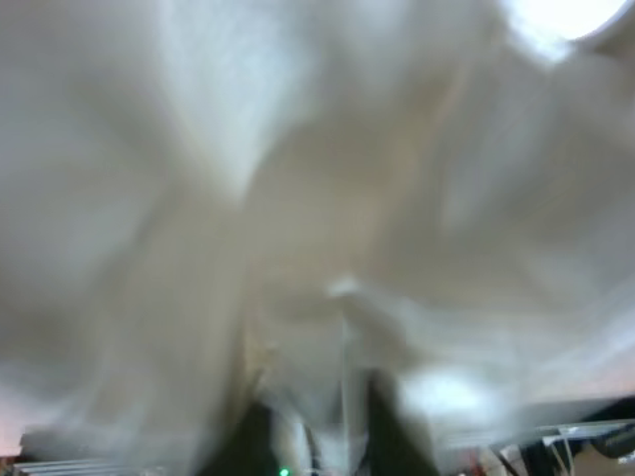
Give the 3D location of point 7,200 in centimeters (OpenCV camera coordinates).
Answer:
(-10.1, -1.2, 14.0)

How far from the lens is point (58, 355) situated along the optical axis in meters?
0.229

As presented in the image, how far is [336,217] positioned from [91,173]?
0.275 ft

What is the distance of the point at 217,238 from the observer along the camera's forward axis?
16.6 centimetres

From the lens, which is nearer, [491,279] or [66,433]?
[491,279]

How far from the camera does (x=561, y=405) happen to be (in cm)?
38.1

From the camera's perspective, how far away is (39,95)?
0.113 m

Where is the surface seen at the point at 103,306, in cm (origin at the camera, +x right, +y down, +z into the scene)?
(-9.7, 3.1, 19.5)

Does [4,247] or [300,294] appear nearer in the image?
[4,247]

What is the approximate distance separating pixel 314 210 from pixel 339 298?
0.063 metres

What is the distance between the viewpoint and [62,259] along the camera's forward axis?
0.546 feet

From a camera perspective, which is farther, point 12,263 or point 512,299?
point 512,299

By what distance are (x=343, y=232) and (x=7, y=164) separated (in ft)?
0.369

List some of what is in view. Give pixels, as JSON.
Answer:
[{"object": "cloth", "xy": [294, 158]}]

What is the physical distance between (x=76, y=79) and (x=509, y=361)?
29.1cm

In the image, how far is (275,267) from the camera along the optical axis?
0.183 meters

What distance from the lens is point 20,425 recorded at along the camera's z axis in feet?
1.001

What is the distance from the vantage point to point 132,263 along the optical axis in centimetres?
17.2
